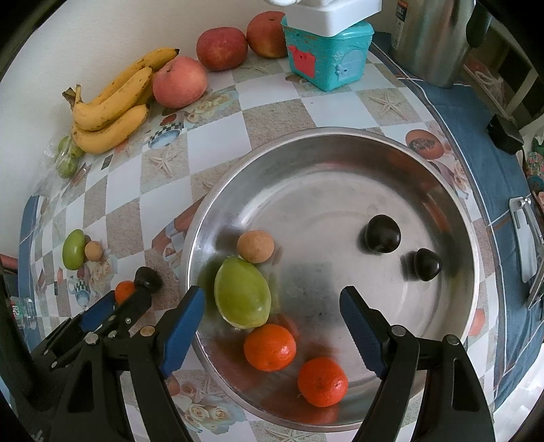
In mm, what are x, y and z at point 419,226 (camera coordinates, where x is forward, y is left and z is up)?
(144, -126, 6)

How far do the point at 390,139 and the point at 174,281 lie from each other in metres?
0.22

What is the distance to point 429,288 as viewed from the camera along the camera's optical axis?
0.13 m

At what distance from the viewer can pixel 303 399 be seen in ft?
0.40

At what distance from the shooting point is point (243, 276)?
13.3 cm

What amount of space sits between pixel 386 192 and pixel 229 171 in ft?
0.42

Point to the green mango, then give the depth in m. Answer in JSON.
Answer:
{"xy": [243, 298], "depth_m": 0.127}

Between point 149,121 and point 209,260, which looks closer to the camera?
point 209,260

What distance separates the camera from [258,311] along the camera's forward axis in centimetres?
12.7

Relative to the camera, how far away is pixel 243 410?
136 mm

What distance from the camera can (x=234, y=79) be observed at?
0.705 feet

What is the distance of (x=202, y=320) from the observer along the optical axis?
135 mm

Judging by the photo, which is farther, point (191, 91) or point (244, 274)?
point (191, 91)

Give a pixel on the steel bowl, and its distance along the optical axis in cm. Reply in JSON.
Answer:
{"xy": [340, 153], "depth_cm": 15.2}

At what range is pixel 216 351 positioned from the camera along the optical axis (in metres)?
0.13

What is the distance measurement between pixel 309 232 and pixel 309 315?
2.54 inches

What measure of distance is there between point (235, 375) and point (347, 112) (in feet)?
0.85

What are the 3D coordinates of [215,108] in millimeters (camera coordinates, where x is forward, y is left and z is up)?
(204, 64, 144)

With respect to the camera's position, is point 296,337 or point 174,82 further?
point 174,82
